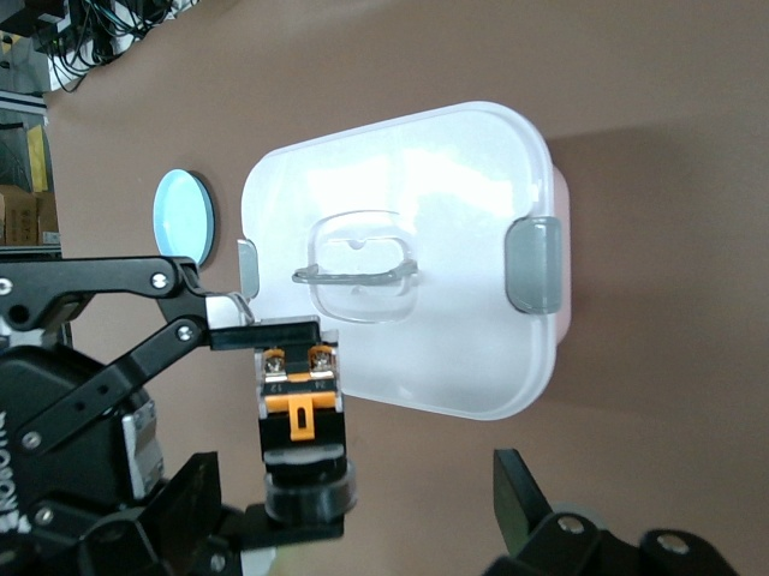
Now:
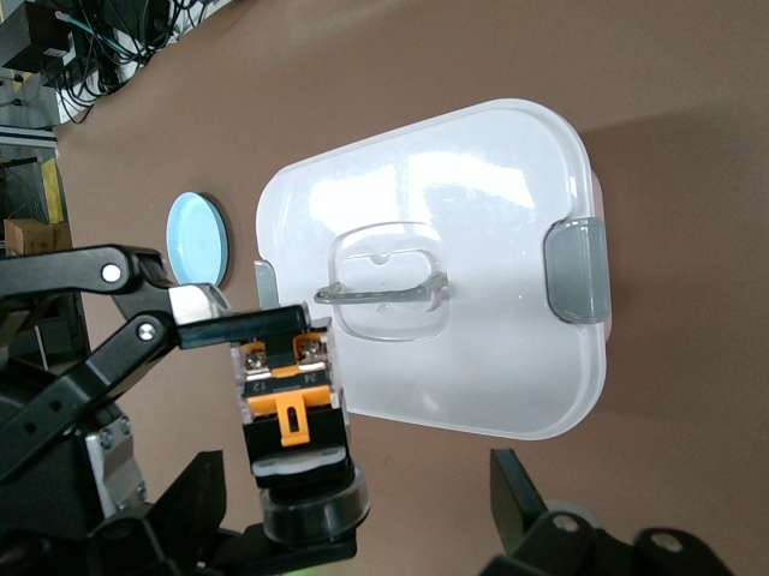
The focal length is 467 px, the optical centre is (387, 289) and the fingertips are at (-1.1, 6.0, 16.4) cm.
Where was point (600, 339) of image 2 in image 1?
[551, 329]
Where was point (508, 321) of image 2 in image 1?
[470, 308]
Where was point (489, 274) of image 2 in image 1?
[455, 264]
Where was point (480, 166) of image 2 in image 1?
[452, 162]
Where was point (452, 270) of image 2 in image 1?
[422, 259]
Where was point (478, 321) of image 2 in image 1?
[443, 307]
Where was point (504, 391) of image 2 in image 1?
[461, 374]
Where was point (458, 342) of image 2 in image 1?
[423, 326]
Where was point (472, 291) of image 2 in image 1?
[439, 279]
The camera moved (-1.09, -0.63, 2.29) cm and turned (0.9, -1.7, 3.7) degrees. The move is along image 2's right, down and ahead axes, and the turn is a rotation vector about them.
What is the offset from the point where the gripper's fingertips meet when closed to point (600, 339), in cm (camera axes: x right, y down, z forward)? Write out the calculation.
Same point in image 1: (551, 329)
Lens distortion: small
With the camera's turn undone = (551, 329) rotated by (-0.9, 1.7, -3.7) degrees = (569, 326)
Parallax in x = 569 − 600 = -31 px
Pixels from centre = 569 − 387 = 182 px
Depth = (focal length × move right − pixels from centre × move ahead) / parallax = (467 × (-1.09) − 182 × 2.29) / (-31) = (-509.03 − 416.78) / (-31) = -925.81 / (-31) = 29.9 cm
Right of the camera = (x − centre x) × depth / focal length = (600 − 387) × 29.9 / 467 = 13.6 cm
Down from the camera = (y − centre y) × depth / focal length = (339 − 289) × 29.9 / 467 = 3.2 cm
From the fingertips = (right, down, depth) − fingertips = (13.6, 3.2, 29.9) − (-1.1, 6.0, 16.4) = (14.7, -2.8, 13.5) cm
Is that point where the fingertips would close? no
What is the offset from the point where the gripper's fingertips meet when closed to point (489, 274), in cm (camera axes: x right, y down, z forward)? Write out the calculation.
Same point in image 1: (455, 264)
Lens distortion: small
With the camera's turn undone = (455, 264) rotated by (-0.9, 1.7, -3.7) degrees = (468, 266)
Parallax in x = 468 − 489 = -21 px
Pixels from centre = 468 − 387 = 81 px
Depth = (focal length × move right − pixels from centre × move ahead) / parallax = (467 × (-1.09) − 81 × 2.29) / (-21) = (-509.03 − 185.49) / (-21) = -694.52 / (-21) = 33.1 cm
Right of the camera = (x − centre x) × depth / focal length = (489 − 387) × 33.1 / 467 = 7.2 cm
Down from the camera = (y − centre y) × depth / focal length = (274 − 289) × 33.1 / 467 = -1.1 cm
From the fingertips = (right, down, depth) − fingertips = (7.2, -1.1, 33.1) − (-1.1, 6.0, 16.4) = (8.3, -7.1, 16.7) cm
Is that point where the fingertips would close? no
